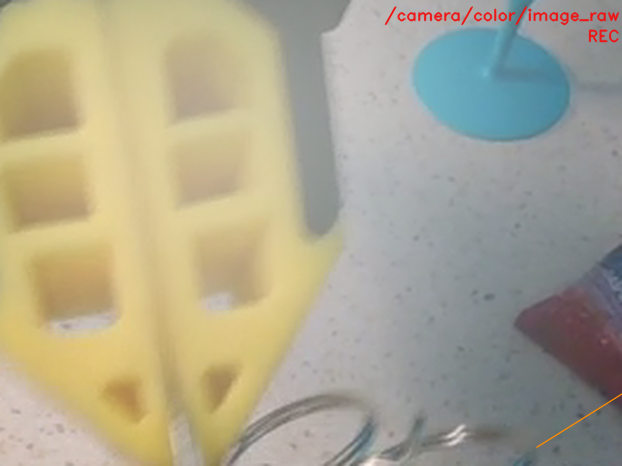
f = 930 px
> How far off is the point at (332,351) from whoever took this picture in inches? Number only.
15.2
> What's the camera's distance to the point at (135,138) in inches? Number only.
4.4
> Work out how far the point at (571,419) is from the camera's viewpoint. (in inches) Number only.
15.0
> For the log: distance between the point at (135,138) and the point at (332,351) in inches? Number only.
11.2
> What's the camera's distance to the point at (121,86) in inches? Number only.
4.4
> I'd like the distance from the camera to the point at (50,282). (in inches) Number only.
4.4
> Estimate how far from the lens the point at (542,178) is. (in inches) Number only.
17.9
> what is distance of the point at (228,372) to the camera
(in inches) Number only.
4.6
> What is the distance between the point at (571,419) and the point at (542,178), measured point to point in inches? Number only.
4.8
